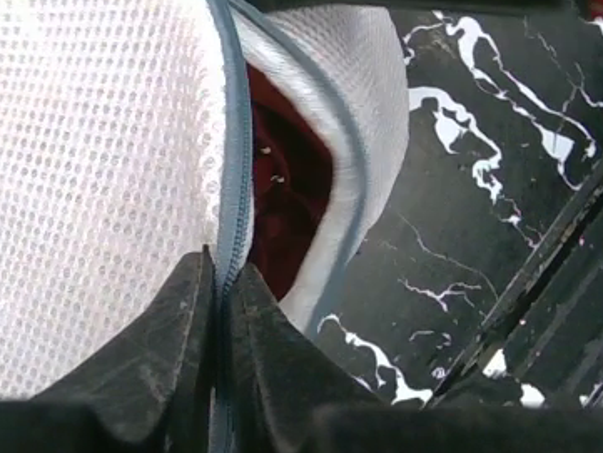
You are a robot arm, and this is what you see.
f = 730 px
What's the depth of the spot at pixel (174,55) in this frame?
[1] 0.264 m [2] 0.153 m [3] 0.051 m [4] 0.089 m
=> 2
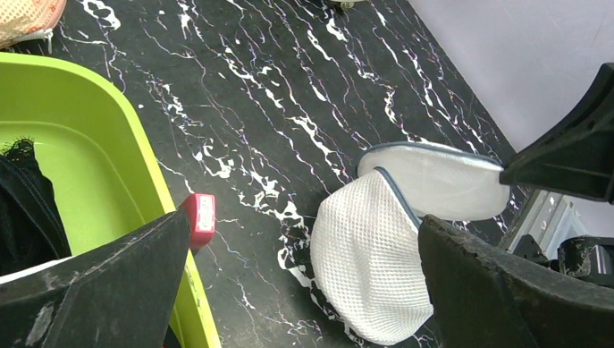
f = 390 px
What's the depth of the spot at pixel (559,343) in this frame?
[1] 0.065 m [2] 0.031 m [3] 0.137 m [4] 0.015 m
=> 1
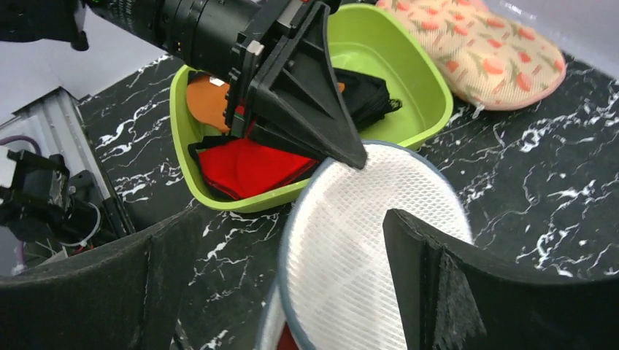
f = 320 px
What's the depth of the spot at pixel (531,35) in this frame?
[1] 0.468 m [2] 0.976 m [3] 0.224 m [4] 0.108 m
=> 1
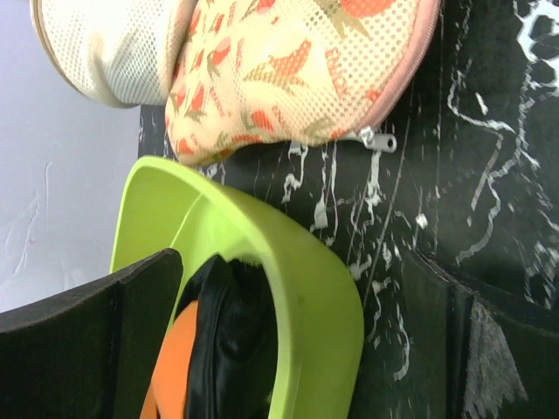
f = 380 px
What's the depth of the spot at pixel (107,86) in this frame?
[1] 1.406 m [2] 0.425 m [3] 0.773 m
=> 2
